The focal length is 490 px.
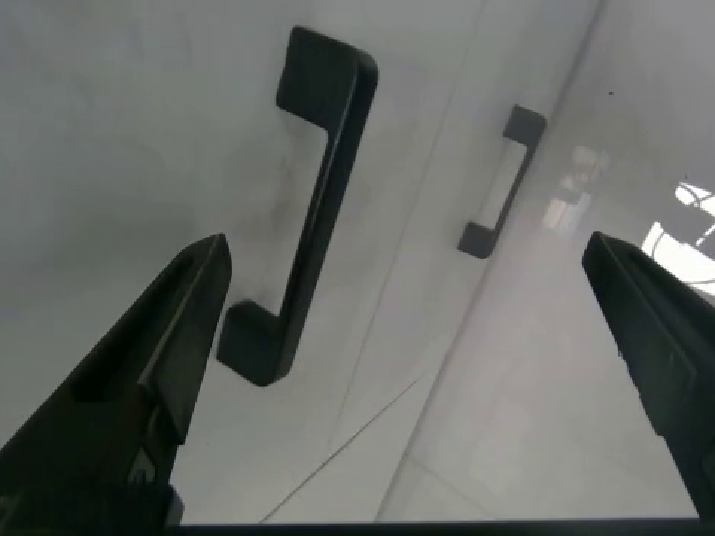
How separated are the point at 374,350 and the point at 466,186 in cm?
12.1

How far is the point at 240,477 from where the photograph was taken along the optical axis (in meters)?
0.229

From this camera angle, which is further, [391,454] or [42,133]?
[391,454]

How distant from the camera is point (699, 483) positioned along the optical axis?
0.083 metres

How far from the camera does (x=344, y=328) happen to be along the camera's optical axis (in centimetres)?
25.1

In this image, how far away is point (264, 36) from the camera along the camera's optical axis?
13.1 cm

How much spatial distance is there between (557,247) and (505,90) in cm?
26.6

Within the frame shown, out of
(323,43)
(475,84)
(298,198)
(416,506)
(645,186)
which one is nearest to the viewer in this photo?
(323,43)

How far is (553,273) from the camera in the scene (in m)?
0.525

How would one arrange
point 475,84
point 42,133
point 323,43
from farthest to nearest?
1. point 475,84
2. point 323,43
3. point 42,133

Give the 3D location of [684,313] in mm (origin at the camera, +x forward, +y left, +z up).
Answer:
(93, -65, -9)

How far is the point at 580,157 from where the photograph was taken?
49.6 cm

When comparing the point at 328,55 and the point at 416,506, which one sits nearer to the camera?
the point at 328,55

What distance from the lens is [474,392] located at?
593 mm

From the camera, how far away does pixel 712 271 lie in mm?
447

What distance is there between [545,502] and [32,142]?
62.6cm

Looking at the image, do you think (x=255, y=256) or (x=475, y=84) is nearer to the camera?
(x=255, y=256)

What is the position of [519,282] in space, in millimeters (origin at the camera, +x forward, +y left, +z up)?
(546, -182, -16)

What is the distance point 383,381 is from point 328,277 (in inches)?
6.10

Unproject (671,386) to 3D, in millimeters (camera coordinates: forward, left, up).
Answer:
(90, -60, -23)

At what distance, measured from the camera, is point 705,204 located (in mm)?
443

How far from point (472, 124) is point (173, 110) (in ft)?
0.648

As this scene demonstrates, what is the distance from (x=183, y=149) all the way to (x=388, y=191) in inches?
4.57
